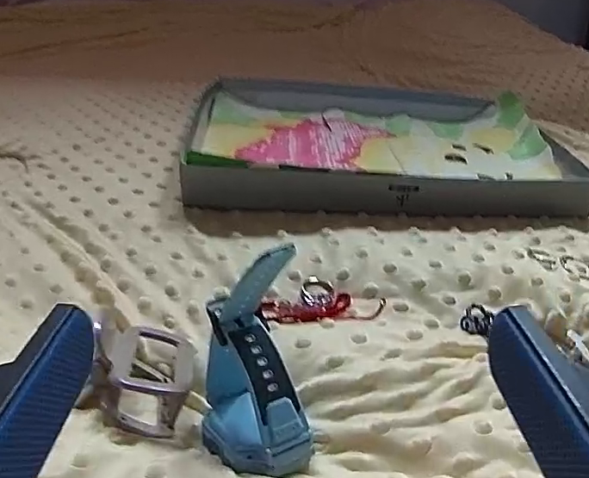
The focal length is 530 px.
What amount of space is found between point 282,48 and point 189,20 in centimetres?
24.5

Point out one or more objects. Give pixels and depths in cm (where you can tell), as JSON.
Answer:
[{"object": "blue watch", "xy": [257, 394], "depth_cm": 21.2}, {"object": "silver watch band", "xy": [145, 377]}, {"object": "red string bracelet", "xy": [322, 306]}, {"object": "shallow grey tray", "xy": [387, 201], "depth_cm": 38.8}]

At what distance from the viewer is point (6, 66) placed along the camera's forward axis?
0.824m

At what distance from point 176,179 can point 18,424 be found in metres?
0.353

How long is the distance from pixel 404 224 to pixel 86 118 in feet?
1.110

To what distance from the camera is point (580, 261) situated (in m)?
0.339

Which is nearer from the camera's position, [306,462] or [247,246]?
[306,462]

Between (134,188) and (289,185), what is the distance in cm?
12.1

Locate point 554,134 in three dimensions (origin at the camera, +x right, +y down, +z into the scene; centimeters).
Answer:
(31.2, -11.6, 57.0)

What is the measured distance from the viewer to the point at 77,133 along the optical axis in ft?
1.568

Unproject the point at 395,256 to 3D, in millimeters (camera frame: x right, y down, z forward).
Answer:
(65, 12, 340)

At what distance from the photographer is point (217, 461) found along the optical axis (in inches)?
8.41

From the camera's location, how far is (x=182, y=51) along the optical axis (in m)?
0.939

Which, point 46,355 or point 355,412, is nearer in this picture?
point 46,355

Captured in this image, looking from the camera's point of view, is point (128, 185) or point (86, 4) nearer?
point (128, 185)

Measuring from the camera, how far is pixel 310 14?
3.676ft

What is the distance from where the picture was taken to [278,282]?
0.323 meters

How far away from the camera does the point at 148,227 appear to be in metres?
0.358
